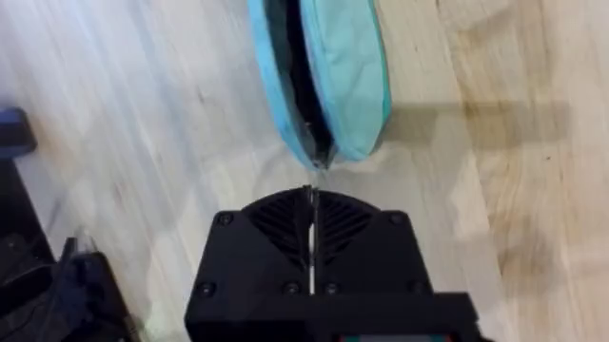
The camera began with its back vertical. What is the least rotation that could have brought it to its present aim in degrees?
Approximately 71 degrees
